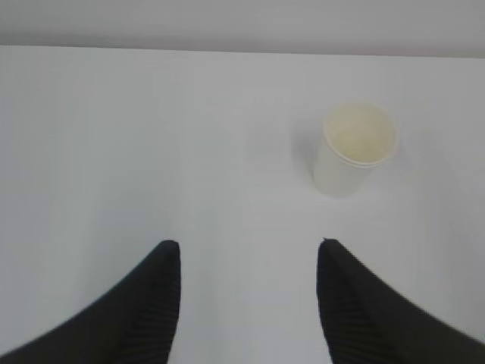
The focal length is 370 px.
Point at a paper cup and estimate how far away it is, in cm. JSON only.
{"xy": [359, 139], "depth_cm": 36.8}
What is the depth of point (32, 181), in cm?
39.9
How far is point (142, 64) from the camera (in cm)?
50.0
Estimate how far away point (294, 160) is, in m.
0.43
